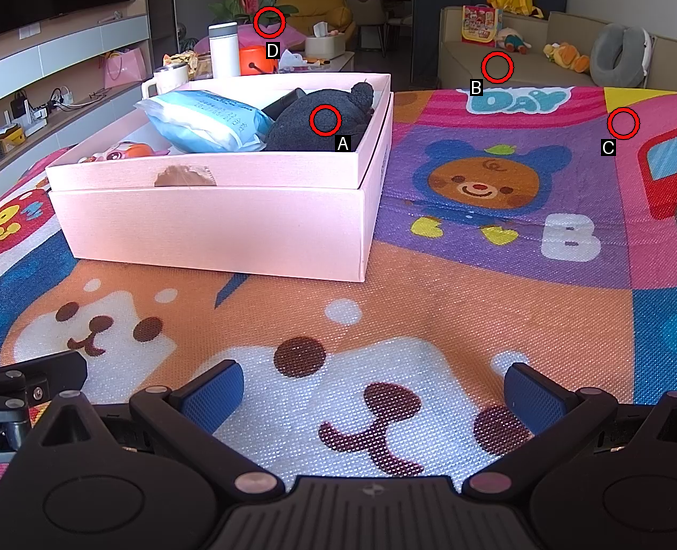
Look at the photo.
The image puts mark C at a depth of 9.5 inches.
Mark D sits 56.4 inches from the camera.
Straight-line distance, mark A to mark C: 9.4 inches.
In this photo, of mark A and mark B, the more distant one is mark B.
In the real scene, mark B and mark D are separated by 37.7 inches, point to point.
